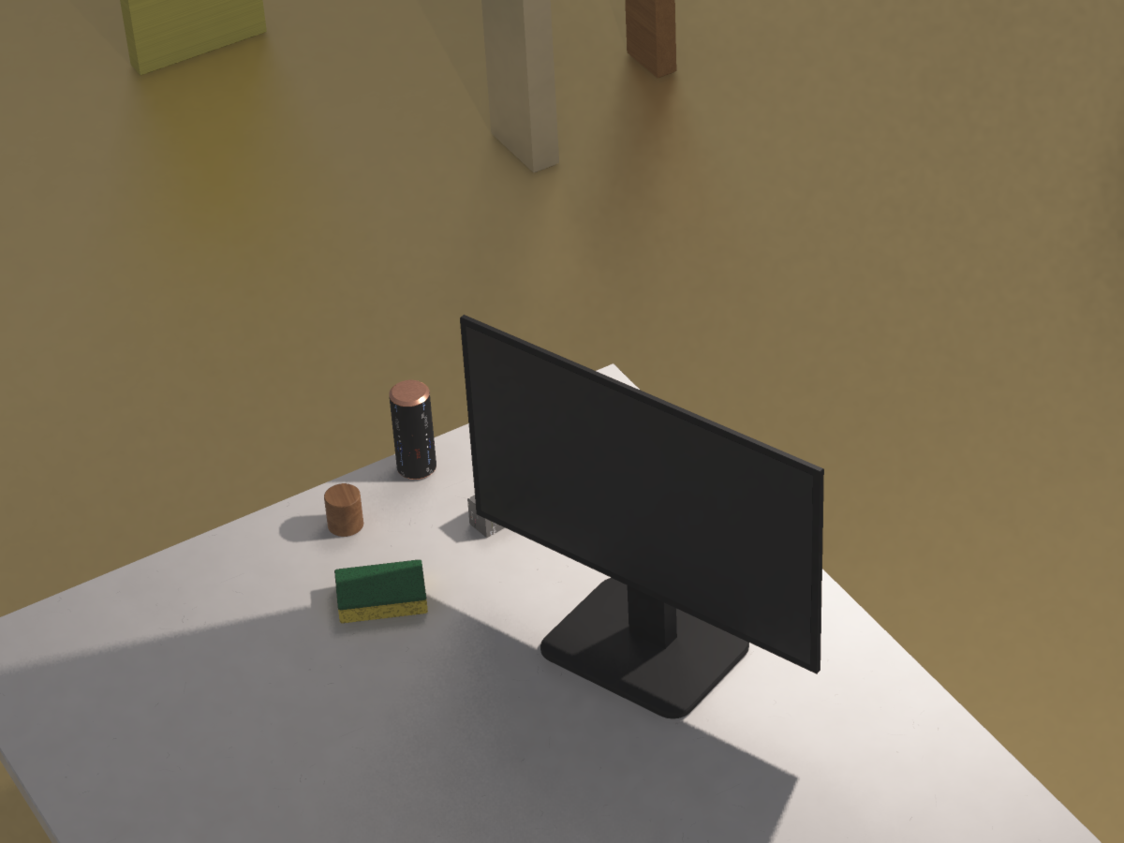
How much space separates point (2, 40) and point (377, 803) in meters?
3.314

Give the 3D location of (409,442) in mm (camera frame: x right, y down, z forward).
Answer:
(-199, 28, 3772)

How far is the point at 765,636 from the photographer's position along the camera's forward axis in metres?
3.384

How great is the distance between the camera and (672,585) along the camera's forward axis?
3.442 meters

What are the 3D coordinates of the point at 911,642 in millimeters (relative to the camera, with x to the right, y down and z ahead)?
(572, 361, 4710)

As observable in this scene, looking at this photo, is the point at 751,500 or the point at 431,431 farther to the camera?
the point at 431,431

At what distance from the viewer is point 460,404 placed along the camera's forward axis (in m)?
5.235

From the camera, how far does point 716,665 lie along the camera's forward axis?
351.1 centimetres

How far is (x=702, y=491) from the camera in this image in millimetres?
3309

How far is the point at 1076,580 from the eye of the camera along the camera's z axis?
4.805 m

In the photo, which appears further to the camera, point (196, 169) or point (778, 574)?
point (196, 169)

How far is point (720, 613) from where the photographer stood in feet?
11.199

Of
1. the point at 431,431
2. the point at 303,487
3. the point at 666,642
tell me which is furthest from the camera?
the point at 303,487

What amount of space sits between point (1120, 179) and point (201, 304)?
1.817 metres

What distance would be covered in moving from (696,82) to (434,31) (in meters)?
0.607

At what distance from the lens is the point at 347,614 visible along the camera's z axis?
3602 mm

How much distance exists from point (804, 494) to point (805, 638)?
0.725 feet
